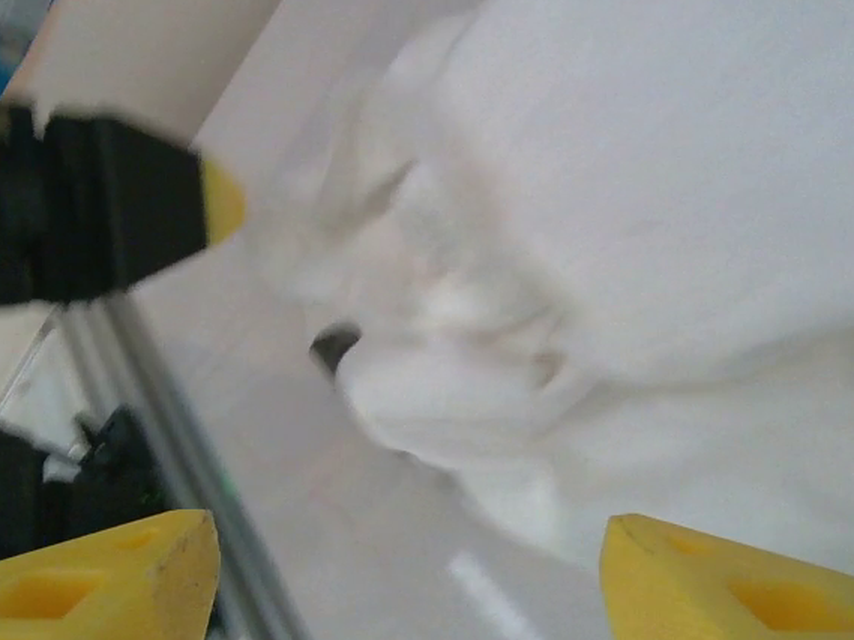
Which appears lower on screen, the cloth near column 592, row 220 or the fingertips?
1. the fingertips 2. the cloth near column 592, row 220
1. the fingertips
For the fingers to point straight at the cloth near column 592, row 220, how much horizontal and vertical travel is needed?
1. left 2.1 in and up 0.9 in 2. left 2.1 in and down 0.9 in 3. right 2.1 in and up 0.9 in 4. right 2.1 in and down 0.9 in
3. right 2.1 in and up 0.9 in
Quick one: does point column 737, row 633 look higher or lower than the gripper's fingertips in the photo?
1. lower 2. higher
1. lower
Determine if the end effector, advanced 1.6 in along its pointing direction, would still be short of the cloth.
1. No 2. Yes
2. Yes
